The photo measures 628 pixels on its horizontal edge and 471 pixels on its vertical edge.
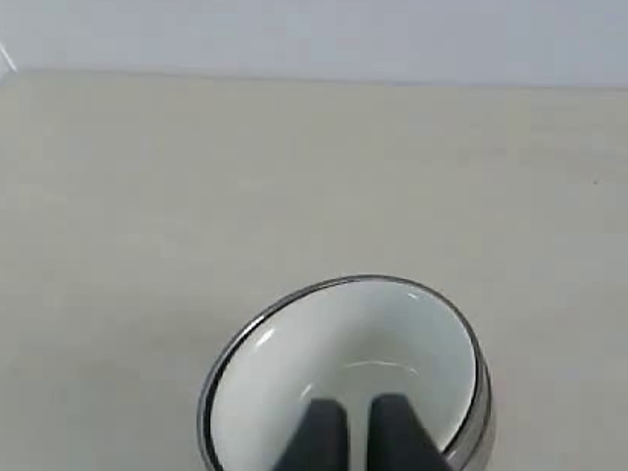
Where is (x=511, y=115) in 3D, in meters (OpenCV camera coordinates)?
(0.163, -0.100, 0.617)

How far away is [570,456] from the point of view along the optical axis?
1.238 ft

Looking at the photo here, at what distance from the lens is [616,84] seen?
23.38 inches

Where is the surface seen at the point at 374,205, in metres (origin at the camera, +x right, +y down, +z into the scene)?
(0.047, -0.024, 0.582)

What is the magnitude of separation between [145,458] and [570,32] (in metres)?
0.437

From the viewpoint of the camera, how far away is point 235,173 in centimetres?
67.5

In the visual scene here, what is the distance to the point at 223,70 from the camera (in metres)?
0.814

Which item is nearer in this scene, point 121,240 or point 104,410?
point 104,410

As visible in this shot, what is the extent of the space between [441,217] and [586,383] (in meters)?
0.180

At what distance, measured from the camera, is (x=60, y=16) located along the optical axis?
2.897ft

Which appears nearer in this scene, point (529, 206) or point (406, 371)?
point (406, 371)

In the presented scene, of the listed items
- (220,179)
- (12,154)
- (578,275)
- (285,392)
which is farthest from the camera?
(12,154)

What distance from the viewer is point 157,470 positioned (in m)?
0.452

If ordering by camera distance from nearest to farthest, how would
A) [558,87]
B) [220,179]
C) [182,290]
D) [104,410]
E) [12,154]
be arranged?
[104,410]
[182,290]
[558,87]
[220,179]
[12,154]

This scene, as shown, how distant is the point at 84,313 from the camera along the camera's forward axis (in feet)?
1.922

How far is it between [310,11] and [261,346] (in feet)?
1.326

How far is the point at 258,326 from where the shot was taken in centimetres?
39.3

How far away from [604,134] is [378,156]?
0.588ft

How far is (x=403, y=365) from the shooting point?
40.2cm

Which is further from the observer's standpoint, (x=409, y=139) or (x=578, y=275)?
(x=409, y=139)

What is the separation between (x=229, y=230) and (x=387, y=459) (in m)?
0.526

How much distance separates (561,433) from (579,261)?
12.9 cm

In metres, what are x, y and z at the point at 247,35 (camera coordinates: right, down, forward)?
(-0.065, -0.198, 0.758)
